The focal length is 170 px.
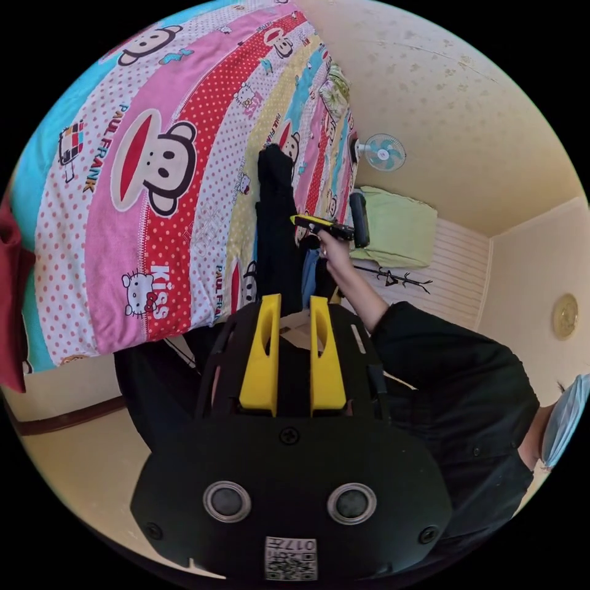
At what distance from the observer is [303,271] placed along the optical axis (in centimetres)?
75.3

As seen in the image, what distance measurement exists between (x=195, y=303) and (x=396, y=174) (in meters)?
2.192

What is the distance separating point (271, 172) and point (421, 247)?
2277 millimetres

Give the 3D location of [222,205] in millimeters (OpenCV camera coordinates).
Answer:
(-170, -218, 340)

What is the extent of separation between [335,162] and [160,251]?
3.527ft

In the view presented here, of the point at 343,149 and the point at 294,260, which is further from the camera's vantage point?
the point at 343,149

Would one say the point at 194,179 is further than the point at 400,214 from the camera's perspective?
No

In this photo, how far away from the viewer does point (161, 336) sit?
0.289m

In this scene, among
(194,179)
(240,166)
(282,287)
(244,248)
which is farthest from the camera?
(282,287)

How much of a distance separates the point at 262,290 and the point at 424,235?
233.5 cm

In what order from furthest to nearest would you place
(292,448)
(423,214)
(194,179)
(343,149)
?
(423,214)
(343,149)
(194,179)
(292,448)

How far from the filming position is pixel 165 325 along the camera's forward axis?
11.15 inches

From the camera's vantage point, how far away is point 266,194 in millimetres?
432

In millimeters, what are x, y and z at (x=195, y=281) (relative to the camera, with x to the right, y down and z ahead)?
(-217, -42, 331)

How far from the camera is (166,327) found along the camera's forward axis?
287 millimetres

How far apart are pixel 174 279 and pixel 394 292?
2.612 m

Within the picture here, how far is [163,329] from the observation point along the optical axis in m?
0.282

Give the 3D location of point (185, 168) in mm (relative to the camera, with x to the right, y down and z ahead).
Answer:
(-209, -248, 226)

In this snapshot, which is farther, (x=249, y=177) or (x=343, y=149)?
(x=343, y=149)

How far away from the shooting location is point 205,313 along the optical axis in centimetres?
36.6

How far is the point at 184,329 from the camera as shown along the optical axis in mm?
327

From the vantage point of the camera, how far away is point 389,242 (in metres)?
1.952

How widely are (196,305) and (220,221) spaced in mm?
198
